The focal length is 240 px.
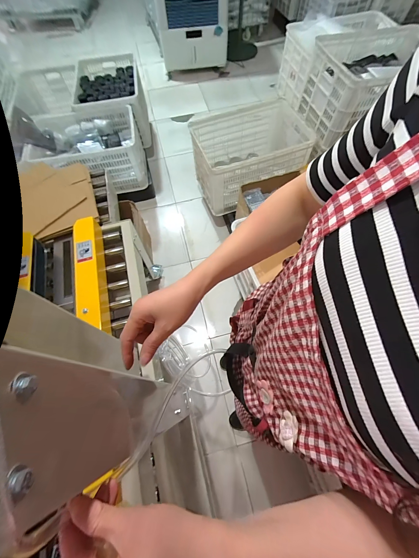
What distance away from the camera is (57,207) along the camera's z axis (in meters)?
1.05

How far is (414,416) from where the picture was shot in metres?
0.12

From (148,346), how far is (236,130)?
1.64 m

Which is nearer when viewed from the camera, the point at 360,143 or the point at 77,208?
the point at 360,143

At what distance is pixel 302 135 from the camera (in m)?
1.38

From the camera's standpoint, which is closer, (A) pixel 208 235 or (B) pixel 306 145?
(B) pixel 306 145

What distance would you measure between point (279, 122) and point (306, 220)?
149.3 cm

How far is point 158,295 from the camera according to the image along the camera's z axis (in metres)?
0.31

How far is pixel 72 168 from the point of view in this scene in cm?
106.1

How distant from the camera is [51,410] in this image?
1.381 feet

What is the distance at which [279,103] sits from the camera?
4.755 ft

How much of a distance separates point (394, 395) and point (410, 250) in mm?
82

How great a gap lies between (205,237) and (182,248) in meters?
0.17

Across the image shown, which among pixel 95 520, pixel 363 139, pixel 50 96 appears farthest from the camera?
pixel 50 96

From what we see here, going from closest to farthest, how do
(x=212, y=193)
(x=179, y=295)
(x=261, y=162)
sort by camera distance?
(x=179, y=295)
(x=261, y=162)
(x=212, y=193)

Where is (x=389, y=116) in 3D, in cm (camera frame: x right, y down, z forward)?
(13.6, -12.3, 18.3)

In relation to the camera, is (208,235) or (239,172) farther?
(208,235)

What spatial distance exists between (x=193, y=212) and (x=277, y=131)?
74.0 cm

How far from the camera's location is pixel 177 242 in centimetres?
158.4

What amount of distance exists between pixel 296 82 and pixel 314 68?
1.061 ft

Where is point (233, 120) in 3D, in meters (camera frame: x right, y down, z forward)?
(0.149, -0.979, 1.494)

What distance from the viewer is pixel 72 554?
17.6cm

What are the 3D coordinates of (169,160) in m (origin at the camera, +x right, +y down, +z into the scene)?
(-0.326, -0.959, 1.952)
